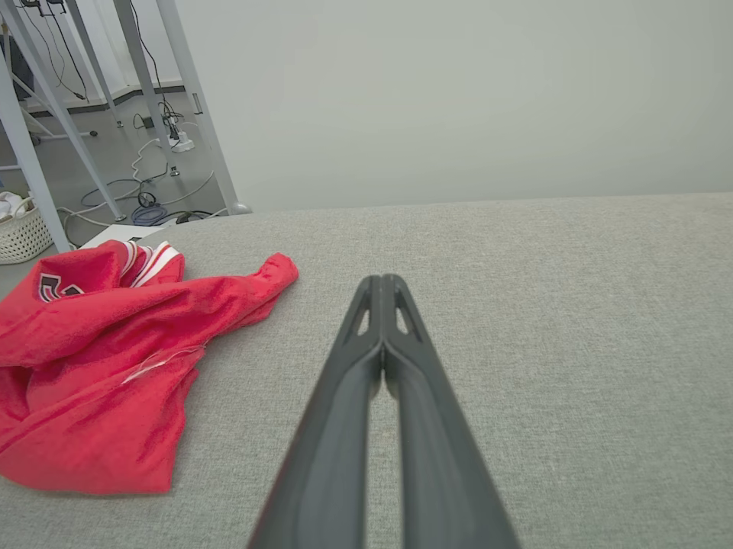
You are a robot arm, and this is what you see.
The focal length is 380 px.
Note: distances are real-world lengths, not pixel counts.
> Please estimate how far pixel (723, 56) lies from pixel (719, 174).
It's about 21.7 centimetres.
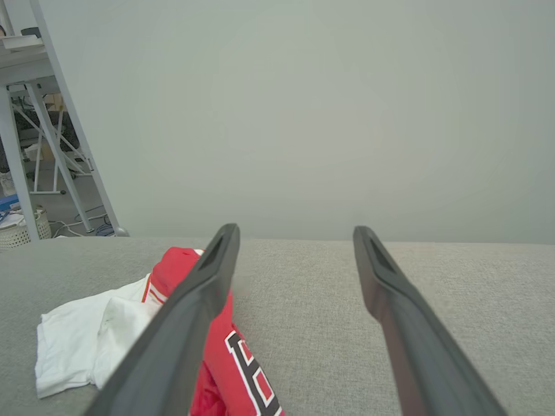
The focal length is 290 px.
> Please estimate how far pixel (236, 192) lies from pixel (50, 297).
It's about 42.1 centimetres.
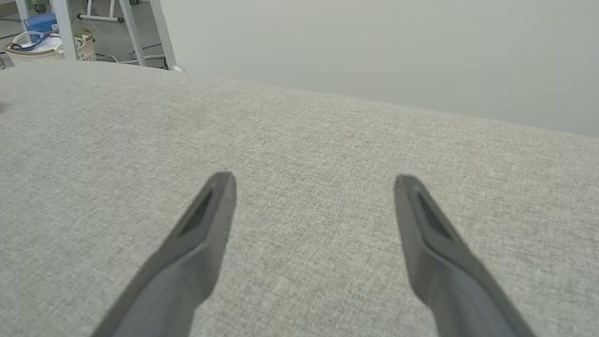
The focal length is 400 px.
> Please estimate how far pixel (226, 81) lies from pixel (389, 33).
It's about 25.2 centimetres.
